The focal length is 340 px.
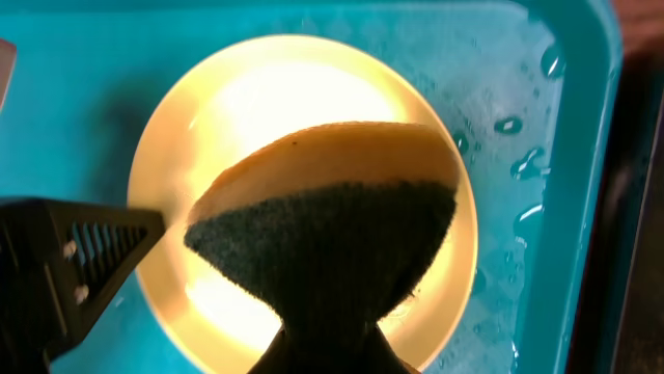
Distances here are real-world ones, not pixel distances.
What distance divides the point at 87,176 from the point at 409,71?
0.219 meters

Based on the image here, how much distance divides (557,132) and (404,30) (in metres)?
0.084

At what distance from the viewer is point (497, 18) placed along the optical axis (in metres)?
0.150

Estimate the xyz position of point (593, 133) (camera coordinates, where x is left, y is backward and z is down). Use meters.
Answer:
(-0.107, -0.134, -0.021)

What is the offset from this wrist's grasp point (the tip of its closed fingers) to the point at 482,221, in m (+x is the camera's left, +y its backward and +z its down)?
(-0.074, -0.065, -0.018)

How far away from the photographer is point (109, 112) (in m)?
0.218

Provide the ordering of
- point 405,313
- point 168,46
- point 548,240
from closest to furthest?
point 548,240 → point 405,313 → point 168,46

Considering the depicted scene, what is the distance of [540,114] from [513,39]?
0.035 metres

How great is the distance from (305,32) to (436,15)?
6.6cm

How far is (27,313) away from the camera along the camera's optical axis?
12.0 centimetres

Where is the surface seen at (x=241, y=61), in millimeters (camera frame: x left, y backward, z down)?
(45, -173, -64)

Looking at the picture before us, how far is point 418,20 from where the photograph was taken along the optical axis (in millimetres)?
160

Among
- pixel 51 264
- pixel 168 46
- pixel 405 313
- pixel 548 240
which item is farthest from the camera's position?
pixel 168 46

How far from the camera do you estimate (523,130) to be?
151mm

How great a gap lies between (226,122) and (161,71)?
0.198 feet

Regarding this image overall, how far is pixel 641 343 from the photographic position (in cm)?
14.4

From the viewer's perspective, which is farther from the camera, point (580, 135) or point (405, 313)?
point (405, 313)

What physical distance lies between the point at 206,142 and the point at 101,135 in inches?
3.49

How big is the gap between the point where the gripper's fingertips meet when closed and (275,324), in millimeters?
114

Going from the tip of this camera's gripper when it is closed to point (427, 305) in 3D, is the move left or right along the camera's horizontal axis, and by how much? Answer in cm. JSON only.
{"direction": "right", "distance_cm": 5.0}

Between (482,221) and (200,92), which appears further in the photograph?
(200,92)

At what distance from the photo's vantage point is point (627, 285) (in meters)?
0.143

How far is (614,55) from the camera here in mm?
127

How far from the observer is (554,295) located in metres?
0.146

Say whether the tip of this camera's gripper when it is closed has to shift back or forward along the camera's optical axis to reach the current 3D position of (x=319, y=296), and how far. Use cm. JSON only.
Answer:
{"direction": "back", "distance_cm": 2.8}

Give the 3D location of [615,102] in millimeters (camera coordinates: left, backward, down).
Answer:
(-118, -137, -34)

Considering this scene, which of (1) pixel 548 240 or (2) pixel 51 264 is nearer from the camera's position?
(2) pixel 51 264
